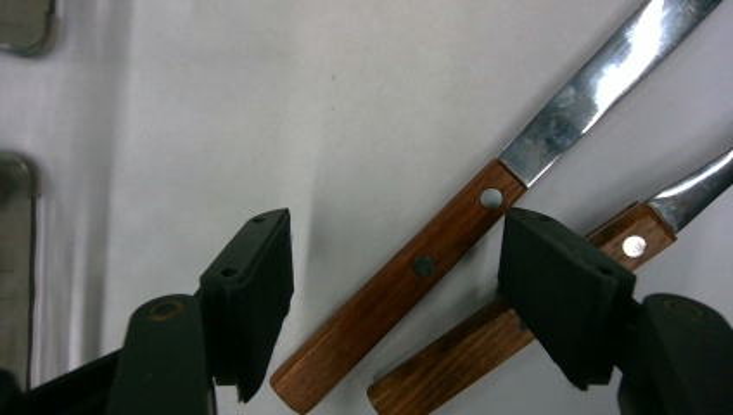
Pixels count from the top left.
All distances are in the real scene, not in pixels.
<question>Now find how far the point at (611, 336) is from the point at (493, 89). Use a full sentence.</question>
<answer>Going straight from the point at (493, 89) to the point at (611, 336) covers 74 mm.</answer>
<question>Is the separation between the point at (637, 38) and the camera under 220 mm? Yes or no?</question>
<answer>yes</answer>
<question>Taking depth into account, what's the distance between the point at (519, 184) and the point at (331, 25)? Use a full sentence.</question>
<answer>The segment joining the point at (519, 184) and the point at (331, 25) has a length of 73 mm.</answer>
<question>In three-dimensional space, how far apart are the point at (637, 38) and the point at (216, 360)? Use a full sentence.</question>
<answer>The real-world distance between the point at (637, 38) and the point at (216, 360) is approximately 130 mm.</answer>
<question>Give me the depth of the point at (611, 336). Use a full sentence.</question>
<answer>The distance between the lens and the point at (611, 336) is 66 mm.</answer>
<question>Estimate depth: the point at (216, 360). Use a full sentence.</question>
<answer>The camera sees the point at (216, 360) at a depth of 68 mm.</answer>
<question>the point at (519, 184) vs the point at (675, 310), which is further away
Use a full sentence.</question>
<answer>Comparing how far the point at (519, 184) and the point at (675, 310) are from the camera, the farther is the point at (519, 184).</answer>
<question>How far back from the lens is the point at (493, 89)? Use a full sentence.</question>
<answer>Measured from the camera, the point at (493, 89) is 111 mm away.</answer>
